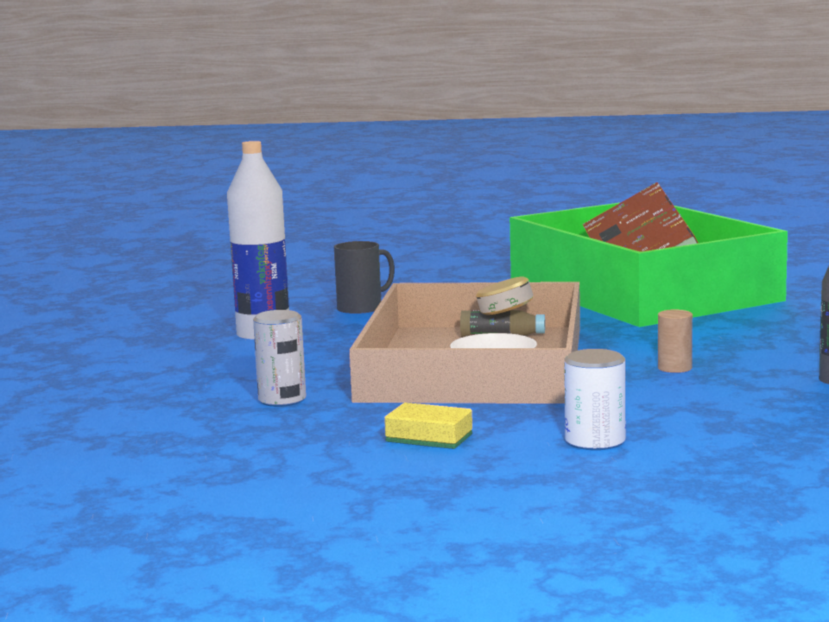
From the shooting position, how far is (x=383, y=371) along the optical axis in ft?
6.567

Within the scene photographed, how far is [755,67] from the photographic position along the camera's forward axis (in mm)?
5052

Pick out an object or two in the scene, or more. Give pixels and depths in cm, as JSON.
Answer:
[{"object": "bottle", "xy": [256, 240], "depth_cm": 232.7}, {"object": "cylinder", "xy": [674, 340], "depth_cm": 208.6}]

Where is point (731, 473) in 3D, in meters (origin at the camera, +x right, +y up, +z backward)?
(0.366, -0.188, -1.698)

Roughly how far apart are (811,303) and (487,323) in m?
0.575

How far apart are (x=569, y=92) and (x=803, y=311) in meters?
2.845

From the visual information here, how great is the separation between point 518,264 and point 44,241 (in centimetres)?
116.8

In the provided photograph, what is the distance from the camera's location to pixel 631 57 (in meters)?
5.092

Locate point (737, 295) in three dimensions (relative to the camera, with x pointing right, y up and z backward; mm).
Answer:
(534, 26, -2429)

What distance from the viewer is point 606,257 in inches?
94.66

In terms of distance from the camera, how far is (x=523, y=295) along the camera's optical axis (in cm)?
224.5

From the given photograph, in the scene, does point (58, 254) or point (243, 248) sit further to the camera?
point (58, 254)

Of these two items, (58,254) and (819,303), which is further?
(58,254)

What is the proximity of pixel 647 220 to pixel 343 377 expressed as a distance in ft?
2.255

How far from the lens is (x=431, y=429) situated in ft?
5.976

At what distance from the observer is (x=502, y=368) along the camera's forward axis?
1978 millimetres

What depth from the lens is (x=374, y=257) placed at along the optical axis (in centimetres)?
249.8

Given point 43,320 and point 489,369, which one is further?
point 43,320
